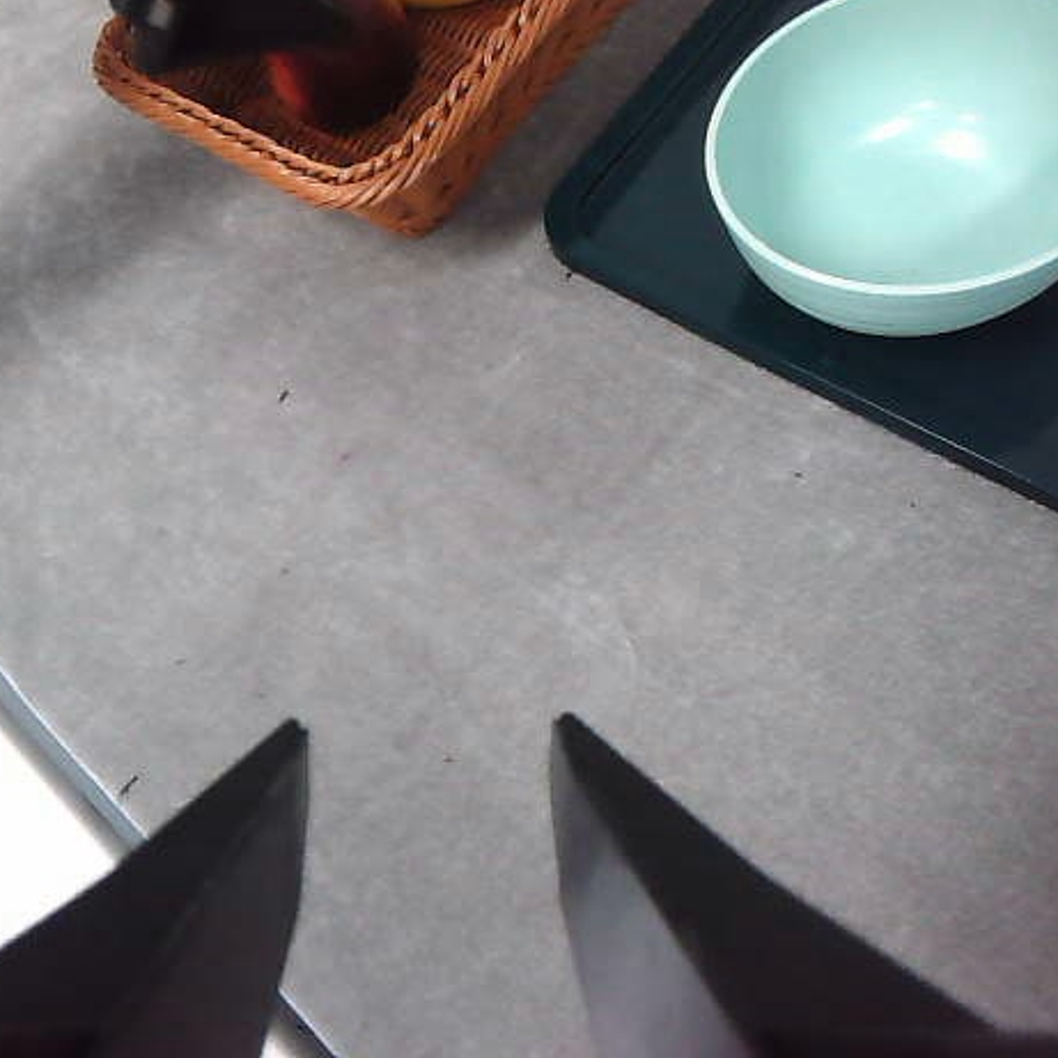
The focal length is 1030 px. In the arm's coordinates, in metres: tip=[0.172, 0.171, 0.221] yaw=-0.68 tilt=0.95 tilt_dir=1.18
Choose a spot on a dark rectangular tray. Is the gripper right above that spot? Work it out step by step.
Dark rectangular tray: pixel (1027, 398)
Where the gripper would land: (685, 952)
Error right in the picture: about 0.119 m
Error up in the picture: about 0.152 m
Picture right, in the arm's axes = (cos(yaw), sin(yaw)) = (cos(-0.68), sin(-0.68)) = (0.778, -0.629)
Picture up, in the arm's axes = (-sin(yaw), cos(yaw)) = (0.629, 0.778)
Move = error right * picture right + error up * picture up = 0.119 * (0.778, -0.629) + 0.152 * (0.629, 0.778) = (0.188, 0.043) m
Target = tip + move = (0.172, 0.171) + (0.188, 0.043) = (0.360, 0.214) m
Distance to move = sqrt(0.188^2 + 0.043^2) = 0.193 m
Lined up (within 0.02 m)? 0.193 >= 0.02, so no
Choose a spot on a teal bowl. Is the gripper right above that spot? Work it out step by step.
Teal bowl: pixel (923, 150)
Where the gripper would land: (685, 952)
Error right in the picture: about 0.109 m
Error up in the picture: about 0.248 m
Picture right, in the arm's axes = (cos(yaw), sin(yaw)) = (cos(-0.68), sin(-0.68)) = (0.778, -0.629)
Picture up, in the arm's axes = (-sin(yaw), cos(yaw)) = (0.629, 0.778)
Move = error right * picture right + error up * picture up = 0.109 * (0.778, -0.629) + 0.248 * (0.629, 0.778) = (0.241, 0.124) m
Target = tip + move = (0.172, 0.171) + (0.241, 0.124) = (0.413, 0.295) m
Distance to move = sqrt(0.241^2 + 0.124^2) = 0.271 m
Lined up (within 0.02 m)? 0.271 >= 0.02, so no
